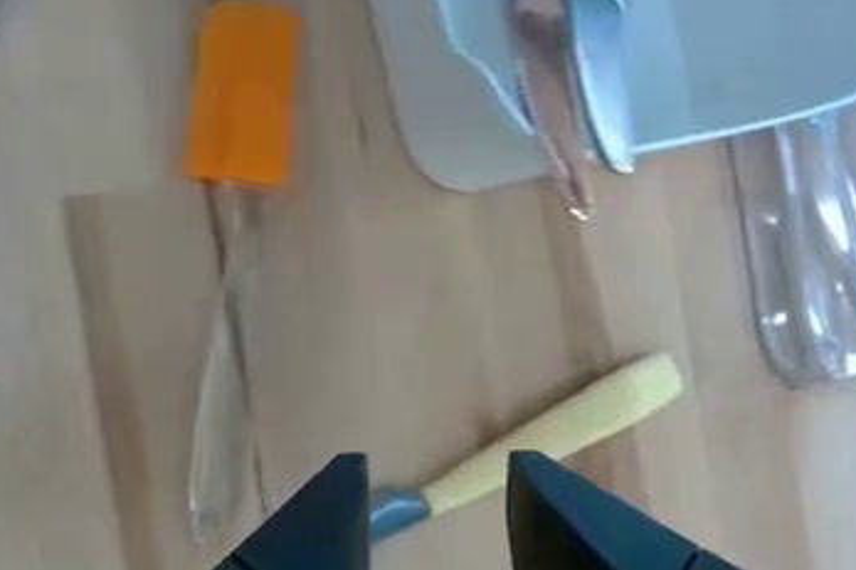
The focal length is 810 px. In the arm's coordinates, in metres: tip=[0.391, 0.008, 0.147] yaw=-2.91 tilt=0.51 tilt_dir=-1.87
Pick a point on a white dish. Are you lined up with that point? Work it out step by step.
White dish: at (761, 25)
Where the gripper would land: (278, 449)
Error right in the picture ≈ 0.160 m
Error up in the picture ≈ 0.146 m
Picture right, in the arm's axes = (cos(yaw), sin(yaw)) = (cos(-2.91), sin(-2.91)) = (-0.973, -0.230)
Picture up, in the arm's axes = (-sin(yaw), cos(yaw)) = (0.230, -0.973)
Move = error right × picture right + error up × picture up = 0.160 × (-0.973, -0.230) + 0.146 × (0.230, -0.973) = (-0.122, -0.179) m
Target = tip + move = (0.391, 0.008) + (-0.122, -0.179) = (0.269, -0.171) m
Length of the move = √((-0.122)² + (-0.179)²) = 0.217 m
Lined up (within 0.02 m)? 0.217 ≥ 0.02, so no
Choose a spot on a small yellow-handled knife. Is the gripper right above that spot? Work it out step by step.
Small yellow-handled knife: at (635, 391)
Where the gripper would land: (278, 449)
Error right in the picture ≈ 0.130 m
Error up in the picture ≈ 0.021 m
Picture right, in the arm's axes = (cos(yaw), sin(yaw)) = (cos(-2.91), sin(-2.91)) = (-0.973, -0.230)
Picture up, in the arm's axes = (-sin(yaw), cos(yaw)) = (0.230, -0.973)
Move = error right × picture right + error up × picture up = 0.130 × (-0.973, -0.230) + 0.021 × (0.230, -0.973) = (-0.122, -0.050) m
Target = tip + move = (0.391, 0.008) + (-0.122, -0.050) = (0.269, -0.042) m
Length of the move = √((-0.122)² + (-0.050)²) = 0.132 m
Lined up (within 0.02 m)? 0.132 ≥ 0.02, so no
